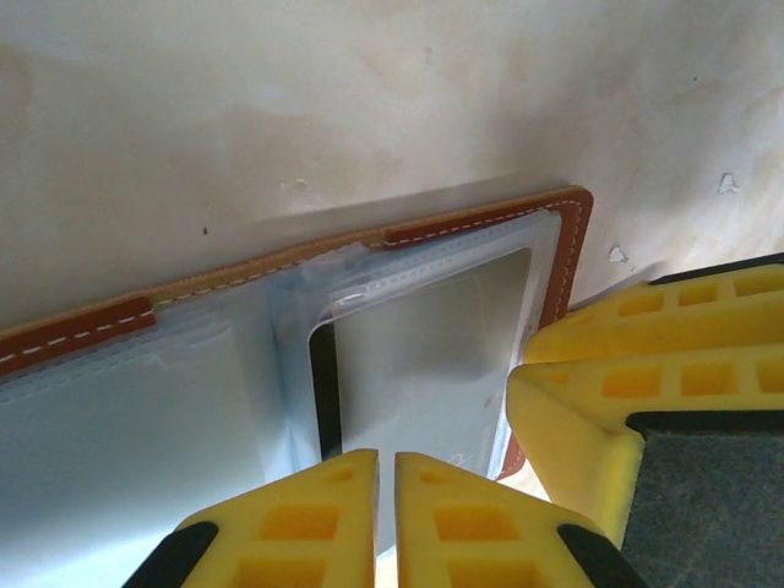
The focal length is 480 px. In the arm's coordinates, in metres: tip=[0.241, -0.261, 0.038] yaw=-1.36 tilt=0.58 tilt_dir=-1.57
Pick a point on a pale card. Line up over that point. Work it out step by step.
Pale card: at (429, 355)
Spot straight below the gripper: (359, 436)
Error right in the picture ~ 0.018 m
Error up in the picture ~ 0.013 m
Picture right, in the arm's axes = (cos(yaw), sin(yaw)) = (cos(-1.36), sin(-1.36)) = (0.209, -0.978)
Picture up, in the arm's axes = (-sin(yaw), cos(yaw)) = (0.978, 0.209)
Move = error right * picture right + error up * picture up = 0.018 * (0.209, -0.978) + 0.013 * (0.978, 0.209) = (0.016, -0.015) m
New position = tip + move = (0.241, -0.261) + (0.016, -0.015) = (0.257, -0.276) m
Distance to move = sqrt(0.016**2 + (-0.015)**2) = 0.022 m
Lined up before moving (within 0.02 m)? 0.022 >= 0.02, so no
